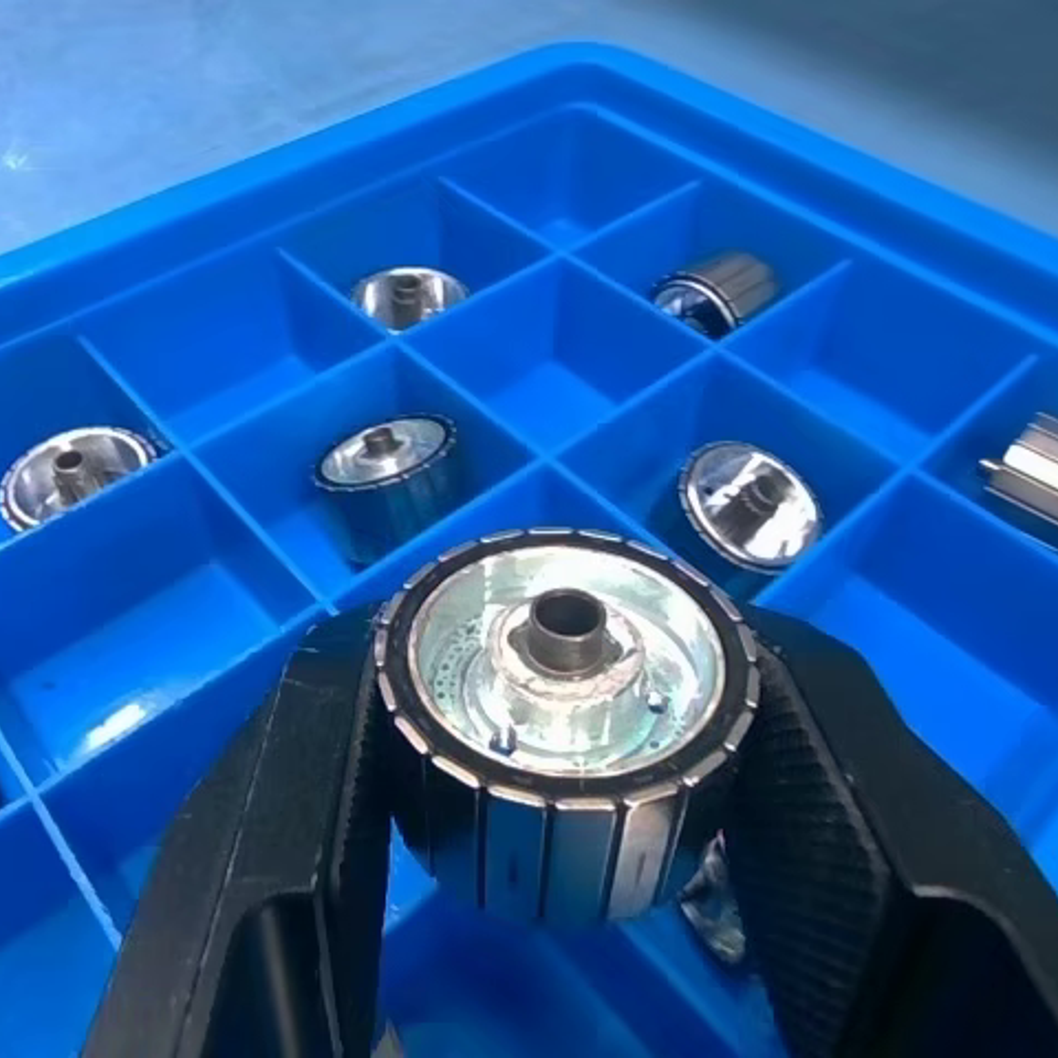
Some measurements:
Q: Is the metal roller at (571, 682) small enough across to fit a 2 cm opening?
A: no
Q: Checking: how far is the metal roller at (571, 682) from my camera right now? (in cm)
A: 7.7 cm
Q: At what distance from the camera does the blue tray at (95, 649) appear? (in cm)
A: 18.0 cm
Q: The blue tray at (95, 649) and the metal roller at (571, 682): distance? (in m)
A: 0.133 m
